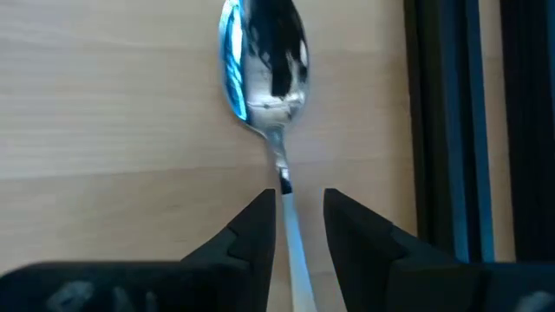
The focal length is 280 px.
Locate a spoon and estimate the distance from the camera (cm).
Answer: <264, 64>, 11.4 centimetres
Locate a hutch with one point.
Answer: Not found.
